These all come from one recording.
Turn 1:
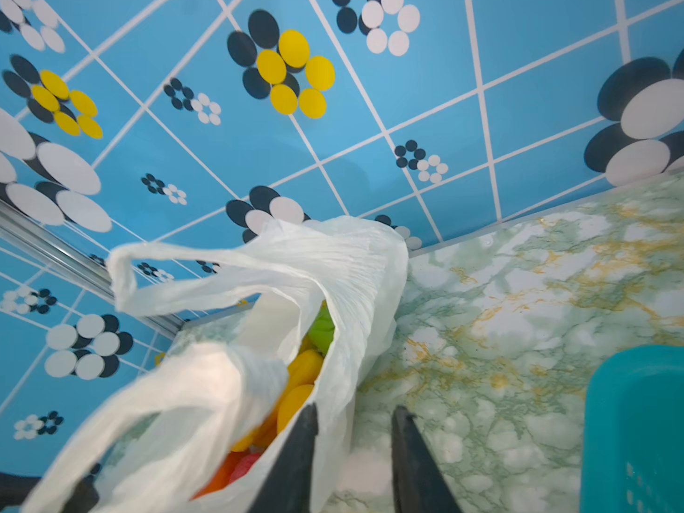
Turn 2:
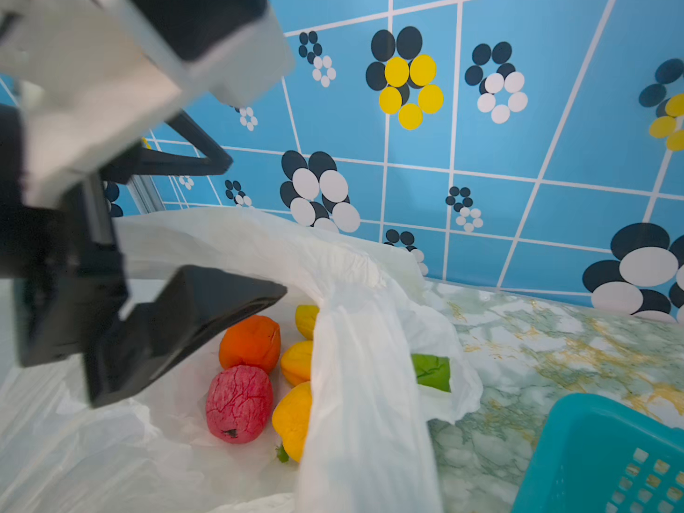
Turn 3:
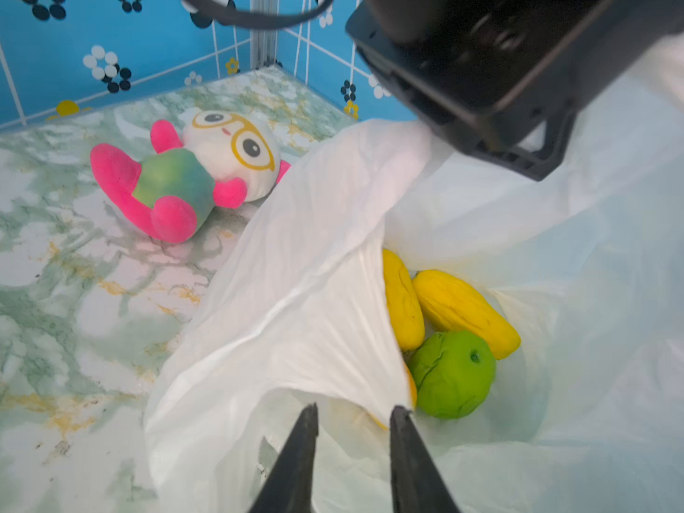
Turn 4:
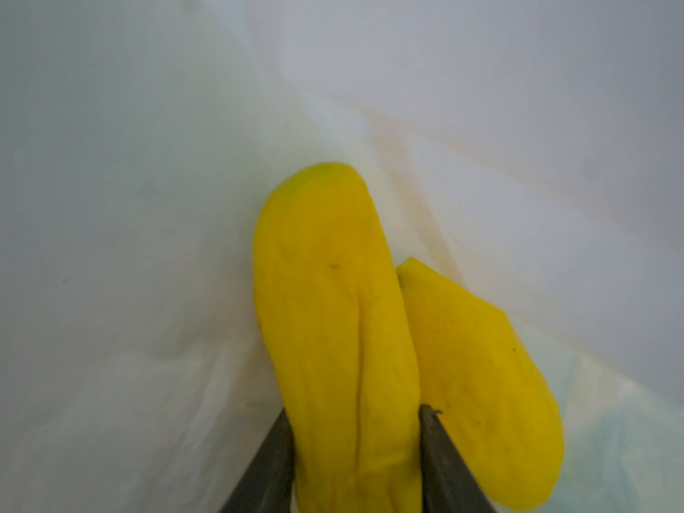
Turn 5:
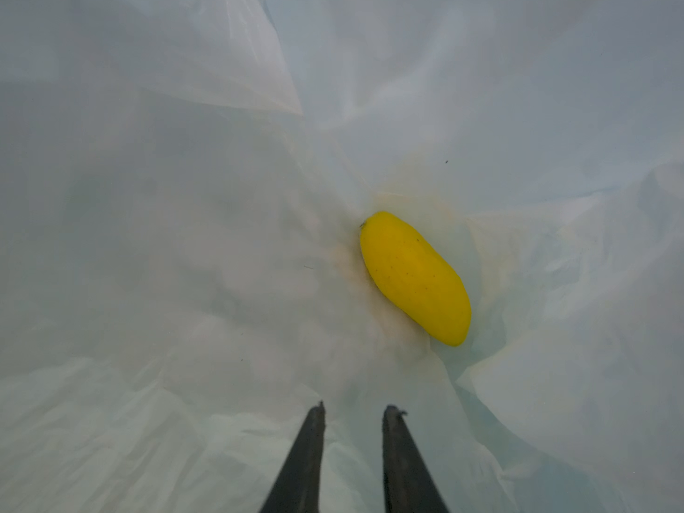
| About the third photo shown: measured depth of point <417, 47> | 9.1 cm. |
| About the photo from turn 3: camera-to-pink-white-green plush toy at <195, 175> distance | 33.5 cm. |
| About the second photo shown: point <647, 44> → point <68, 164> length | 45.0 cm. |
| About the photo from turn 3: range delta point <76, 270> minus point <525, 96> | 24.9 cm. |
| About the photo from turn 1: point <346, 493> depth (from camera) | 31.1 cm. |
